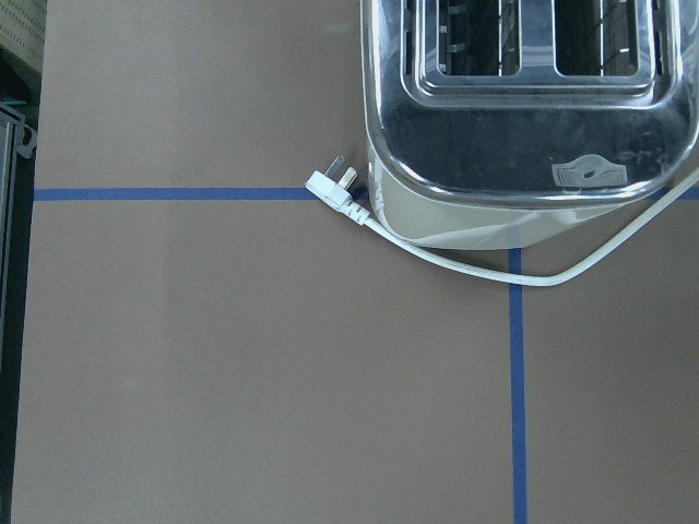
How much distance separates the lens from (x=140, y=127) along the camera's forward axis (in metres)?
0.42

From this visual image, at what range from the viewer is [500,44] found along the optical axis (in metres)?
0.24

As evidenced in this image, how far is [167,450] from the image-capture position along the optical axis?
394mm

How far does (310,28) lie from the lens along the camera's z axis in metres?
0.42

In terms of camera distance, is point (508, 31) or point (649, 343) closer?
point (508, 31)

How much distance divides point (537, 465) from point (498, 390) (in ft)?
0.20

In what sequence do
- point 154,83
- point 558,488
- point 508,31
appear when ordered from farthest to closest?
point 154,83 > point 558,488 > point 508,31

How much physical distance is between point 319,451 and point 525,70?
29.9 cm

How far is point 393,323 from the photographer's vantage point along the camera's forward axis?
1.295 feet

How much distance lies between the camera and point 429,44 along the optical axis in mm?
227

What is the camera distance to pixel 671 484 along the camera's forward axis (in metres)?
0.37

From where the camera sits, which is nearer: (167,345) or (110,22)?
(167,345)

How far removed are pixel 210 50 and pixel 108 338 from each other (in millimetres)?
251

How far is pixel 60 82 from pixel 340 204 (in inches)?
10.47

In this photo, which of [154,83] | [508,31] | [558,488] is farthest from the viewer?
[154,83]

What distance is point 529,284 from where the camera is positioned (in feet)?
1.27

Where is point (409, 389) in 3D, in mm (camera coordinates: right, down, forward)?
(46, 96, 389)

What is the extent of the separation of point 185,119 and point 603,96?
0.32 m

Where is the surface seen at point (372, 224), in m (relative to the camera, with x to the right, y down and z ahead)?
(0.018, -0.030, 0.385)

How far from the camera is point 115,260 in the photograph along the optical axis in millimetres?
410

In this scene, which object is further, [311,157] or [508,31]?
[311,157]

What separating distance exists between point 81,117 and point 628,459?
1.677 ft

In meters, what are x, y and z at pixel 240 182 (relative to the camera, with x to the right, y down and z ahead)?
(-0.088, -0.066, 0.412)
